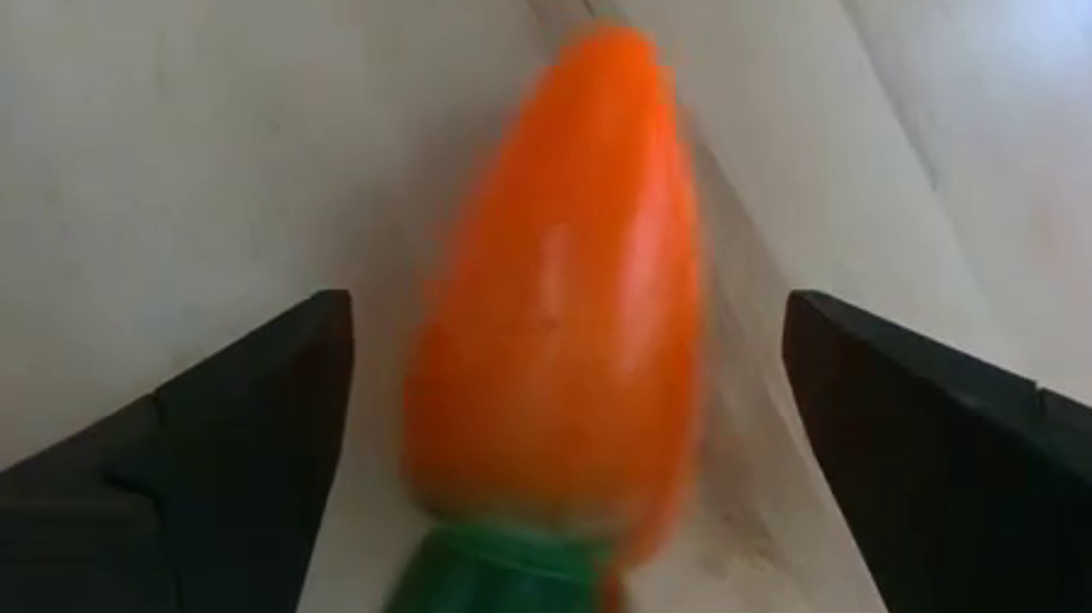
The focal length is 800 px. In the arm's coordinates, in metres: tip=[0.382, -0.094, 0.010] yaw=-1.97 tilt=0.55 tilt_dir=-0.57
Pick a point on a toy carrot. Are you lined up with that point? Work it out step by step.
Toy carrot: at (565, 339)
Where the gripper would land: (594, 325)
Error right in the picture: about -0.006 m
Error up in the picture: about -0.001 m
Picture right, in the arm's axes = (cos(yaw), sin(yaw)) = (cos(-1.97), sin(-1.97)) = (-0.389, -0.921)
Picture up, in the arm's axes = (-sin(yaw), cos(yaw)) = (0.921, -0.389)
Move = error right * picture right + error up * picture up = -0.006 * (-0.389, -0.921) + (-0.001) * (0.921, -0.389) = (0.001, 0.006) m
Target = tip + move = (0.382, -0.094) + (0.001, 0.006) = (0.383, -0.088) m
Length of the move = sqrt(0.001^2 + 0.006^2) = 0.006 m
Lined up (within 0.02 m)? 0.006 < 0.02, so yes
